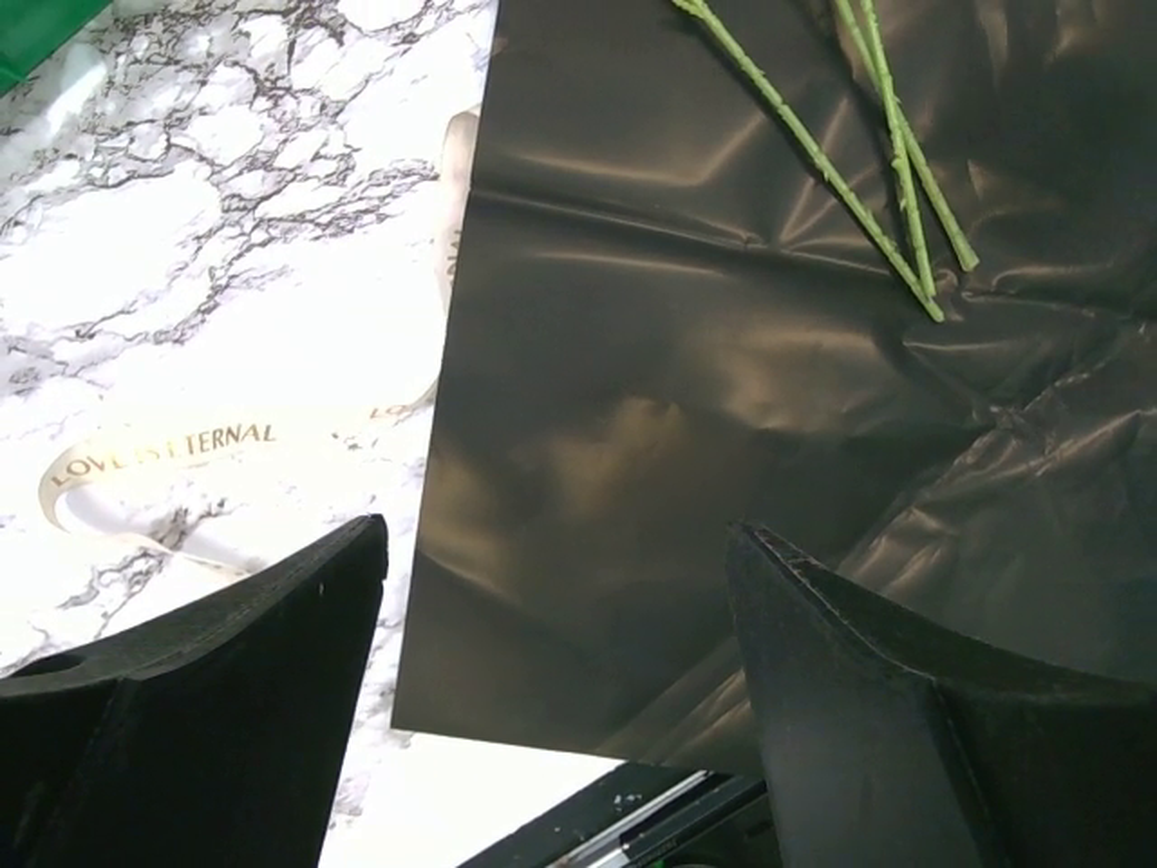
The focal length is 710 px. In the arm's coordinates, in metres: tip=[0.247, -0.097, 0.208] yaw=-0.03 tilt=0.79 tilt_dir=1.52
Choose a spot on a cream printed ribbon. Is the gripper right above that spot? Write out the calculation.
Cream printed ribbon: pixel (219, 434)
Going straight down, the gripper lands at: (564, 446)
Offset right in the picture: about -0.166 m
Offset up in the picture: about 0.008 m
Picture right, in the arm's axes = (cos(yaw), sin(yaw)) = (cos(-0.03), sin(-0.03)) = (1.000, -0.030)
Picture up, in the arm's axes = (-sin(yaw), cos(yaw)) = (0.030, 1.000)
Move = offset right * picture right + offset up * picture up = -0.166 * (1.000, -0.030) + 0.008 * (0.030, 1.000) = (-0.166, 0.013) m
Goal = tip + move = (0.247, -0.097) + (-0.166, 0.013) = (0.081, -0.084) m
Length of the move = sqrt((-0.166)^2 + 0.013^2) = 0.167 m
Lined up (within 0.02 m)? 0.167 >= 0.02, so no
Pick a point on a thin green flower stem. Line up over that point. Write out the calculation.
Thin green flower stem: pixel (778, 100)
Going straight down, the gripper lands at: (564, 446)
Offset right in the picture: about 0.096 m
Offset up in the picture: about 0.156 m
Picture right, in the arm's axes = (cos(yaw), sin(yaw)) = (cos(-0.03), sin(-0.03)) = (1.000, -0.030)
Picture up, in the arm's axes = (-sin(yaw), cos(yaw)) = (0.030, 1.000)
Move = offset right * picture right + offset up * picture up = 0.096 * (1.000, -0.030) + 0.156 * (0.030, 1.000) = (0.101, 0.153) m
Goal = tip + move = (0.247, -0.097) + (0.101, 0.153) = (0.348, 0.056) m
Length of the move = sqrt(0.101^2 + 0.153^2) = 0.183 m
Already lined up (within 0.02 m)? 0.183 >= 0.02, so no
